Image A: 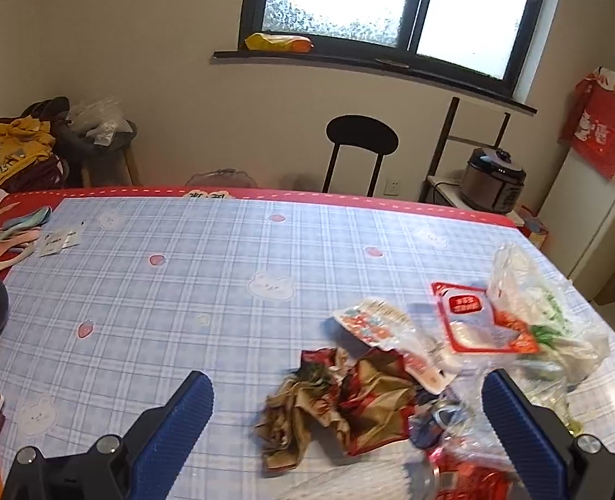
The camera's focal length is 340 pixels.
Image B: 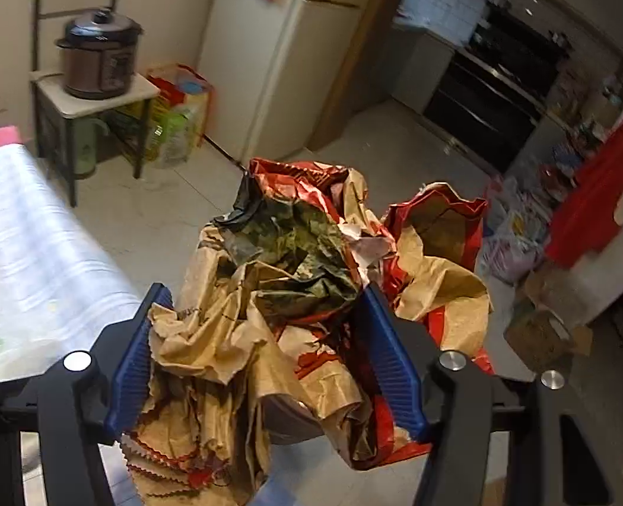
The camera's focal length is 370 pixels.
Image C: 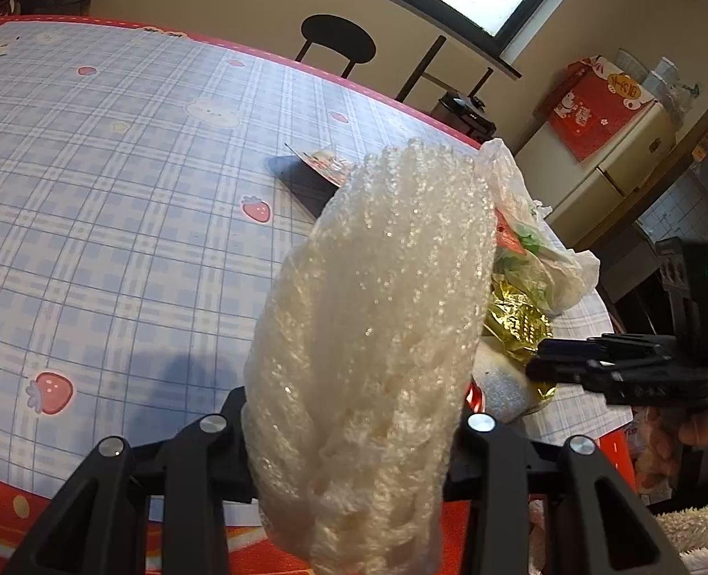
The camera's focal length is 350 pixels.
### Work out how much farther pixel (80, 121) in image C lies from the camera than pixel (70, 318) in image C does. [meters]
0.07m, approximately.

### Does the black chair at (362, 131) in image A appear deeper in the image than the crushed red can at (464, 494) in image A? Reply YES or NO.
YES

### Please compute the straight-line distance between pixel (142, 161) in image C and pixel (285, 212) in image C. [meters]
0.14m or so.

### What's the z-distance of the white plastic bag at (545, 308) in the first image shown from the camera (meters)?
It's about 0.40m away.

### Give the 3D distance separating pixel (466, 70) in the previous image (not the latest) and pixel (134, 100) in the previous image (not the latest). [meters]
Around 2.59m.

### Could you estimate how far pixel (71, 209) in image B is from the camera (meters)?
I'd estimate 1.18m.

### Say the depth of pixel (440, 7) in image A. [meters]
About 1.17m from the camera.

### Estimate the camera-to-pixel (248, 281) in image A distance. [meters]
Roughly 0.48m from the viewpoint.

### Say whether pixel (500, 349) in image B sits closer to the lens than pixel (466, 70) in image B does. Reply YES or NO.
YES

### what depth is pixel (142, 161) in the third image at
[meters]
Depth: 0.24m.

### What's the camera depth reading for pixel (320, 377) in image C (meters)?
Roughly 0.07m from the viewpoint.

